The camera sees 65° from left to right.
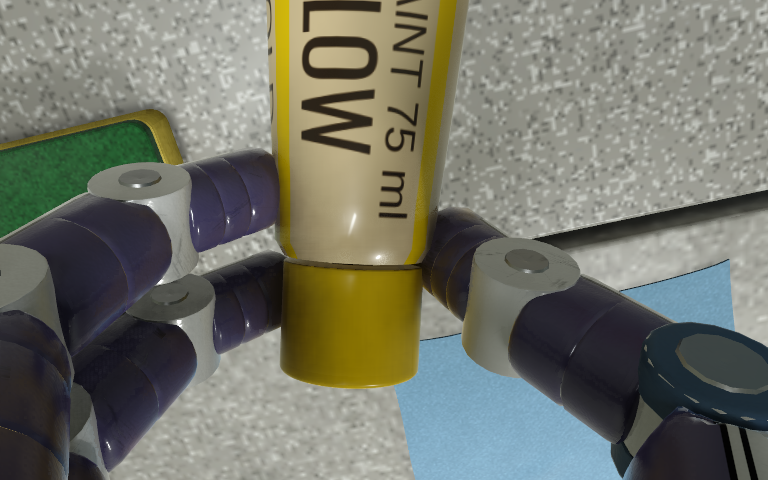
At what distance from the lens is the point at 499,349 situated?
104 millimetres

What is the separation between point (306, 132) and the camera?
0.109 m

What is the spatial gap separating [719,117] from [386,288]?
10.27 inches

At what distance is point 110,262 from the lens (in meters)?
0.085

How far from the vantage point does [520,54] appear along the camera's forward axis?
288 millimetres

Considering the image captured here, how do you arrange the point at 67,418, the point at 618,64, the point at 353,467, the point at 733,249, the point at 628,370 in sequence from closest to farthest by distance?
the point at 67,418 < the point at 628,370 < the point at 618,64 < the point at 733,249 < the point at 353,467

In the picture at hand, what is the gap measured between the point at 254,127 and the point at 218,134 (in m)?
0.018

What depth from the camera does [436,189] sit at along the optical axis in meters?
0.116

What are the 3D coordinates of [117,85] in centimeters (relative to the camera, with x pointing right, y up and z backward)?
(-12.8, 7.4, -29.2)

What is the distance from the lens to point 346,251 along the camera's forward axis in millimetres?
107

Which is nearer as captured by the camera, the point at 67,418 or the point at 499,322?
the point at 67,418

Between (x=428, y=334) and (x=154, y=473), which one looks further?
(x=154, y=473)

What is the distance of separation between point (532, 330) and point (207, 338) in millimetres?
59

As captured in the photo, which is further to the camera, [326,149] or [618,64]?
[618,64]

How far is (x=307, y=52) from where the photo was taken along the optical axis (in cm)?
11.0

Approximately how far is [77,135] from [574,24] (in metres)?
0.231

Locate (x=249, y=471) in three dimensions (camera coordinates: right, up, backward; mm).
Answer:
(-86, -148, -389)

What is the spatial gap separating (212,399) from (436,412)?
13.6 cm

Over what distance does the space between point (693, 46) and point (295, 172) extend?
9.95 inches

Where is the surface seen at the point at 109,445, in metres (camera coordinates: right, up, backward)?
(-0.040, -0.030, -0.090)

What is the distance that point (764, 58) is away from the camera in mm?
289

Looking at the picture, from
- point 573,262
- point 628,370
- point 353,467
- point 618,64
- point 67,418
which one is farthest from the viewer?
point 353,467

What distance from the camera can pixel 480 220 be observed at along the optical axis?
0.121 meters
